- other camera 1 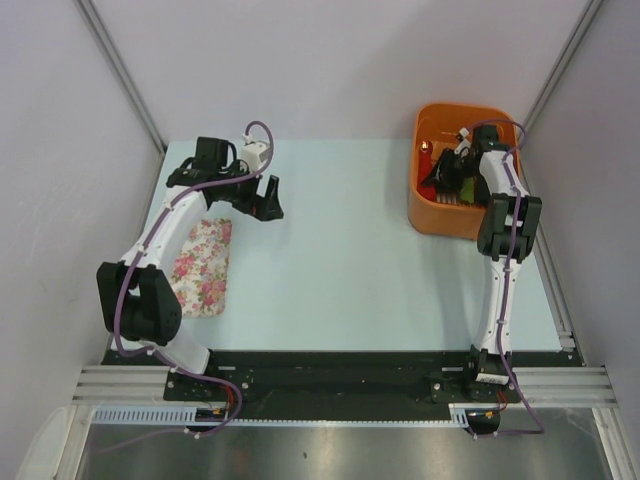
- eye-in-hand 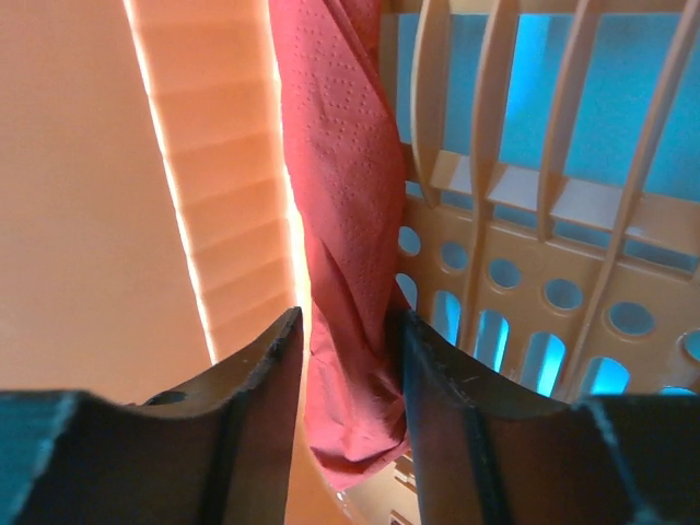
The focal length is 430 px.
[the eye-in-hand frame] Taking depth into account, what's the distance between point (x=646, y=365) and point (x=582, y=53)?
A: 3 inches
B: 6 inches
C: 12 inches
A
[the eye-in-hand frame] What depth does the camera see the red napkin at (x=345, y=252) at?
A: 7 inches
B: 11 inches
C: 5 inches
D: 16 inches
C
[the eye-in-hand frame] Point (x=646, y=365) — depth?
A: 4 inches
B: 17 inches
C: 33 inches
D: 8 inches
A
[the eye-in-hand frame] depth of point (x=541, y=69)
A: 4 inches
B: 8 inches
A
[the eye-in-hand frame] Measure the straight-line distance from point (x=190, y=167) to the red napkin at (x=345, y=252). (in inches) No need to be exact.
2 inches
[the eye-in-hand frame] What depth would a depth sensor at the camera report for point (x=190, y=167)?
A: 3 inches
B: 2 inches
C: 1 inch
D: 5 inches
D
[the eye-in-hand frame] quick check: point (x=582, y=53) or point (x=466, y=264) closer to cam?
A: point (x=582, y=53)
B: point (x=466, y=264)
A
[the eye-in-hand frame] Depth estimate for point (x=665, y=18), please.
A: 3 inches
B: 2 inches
A
